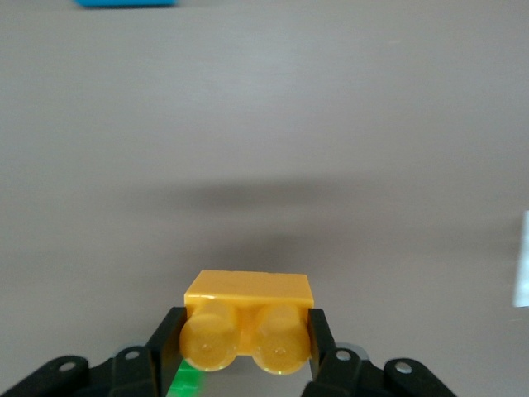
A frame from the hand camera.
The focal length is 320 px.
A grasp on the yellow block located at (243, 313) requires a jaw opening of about 2.1 inches.
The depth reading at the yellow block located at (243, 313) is 5.9 inches.
